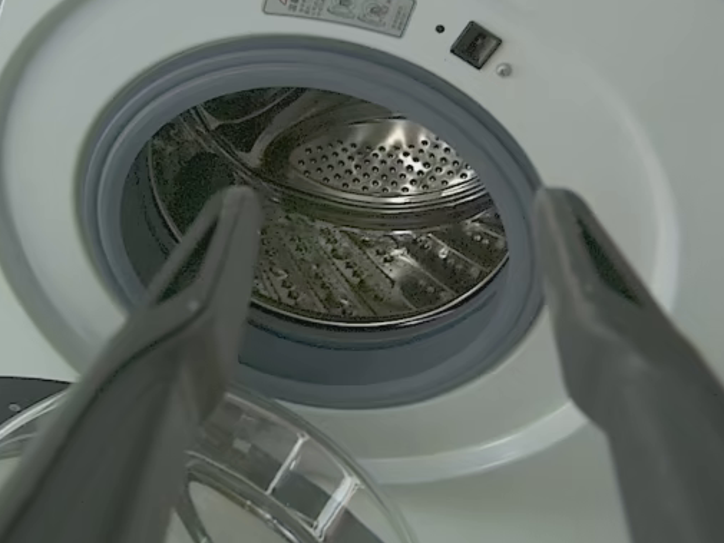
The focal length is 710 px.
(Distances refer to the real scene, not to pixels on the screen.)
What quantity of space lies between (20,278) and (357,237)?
41.2 cm

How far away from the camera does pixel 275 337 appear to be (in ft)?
2.171

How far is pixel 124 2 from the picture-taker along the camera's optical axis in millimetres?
401

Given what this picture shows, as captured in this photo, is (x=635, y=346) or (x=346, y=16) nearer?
(x=635, y=346)

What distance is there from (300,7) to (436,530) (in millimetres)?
528

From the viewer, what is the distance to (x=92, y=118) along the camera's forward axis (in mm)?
466

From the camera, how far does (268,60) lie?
1.368 ft

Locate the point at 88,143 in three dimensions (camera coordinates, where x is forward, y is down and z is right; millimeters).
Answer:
(481, -88, -188)

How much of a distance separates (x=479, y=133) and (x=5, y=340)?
44.1cm

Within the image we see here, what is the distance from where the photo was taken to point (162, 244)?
58.3 centimetres

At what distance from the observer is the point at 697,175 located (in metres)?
0.407

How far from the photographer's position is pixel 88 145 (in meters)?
0.483

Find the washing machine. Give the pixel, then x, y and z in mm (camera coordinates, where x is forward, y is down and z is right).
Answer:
(691,136), at (390, -76, 187)

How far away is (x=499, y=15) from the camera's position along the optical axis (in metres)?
0.371

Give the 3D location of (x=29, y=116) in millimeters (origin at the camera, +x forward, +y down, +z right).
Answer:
(469, -104, -224)

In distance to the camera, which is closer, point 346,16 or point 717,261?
point 346,16

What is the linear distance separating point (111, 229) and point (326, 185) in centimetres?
44.2

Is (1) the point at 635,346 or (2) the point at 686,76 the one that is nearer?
(1) the point at 635,346
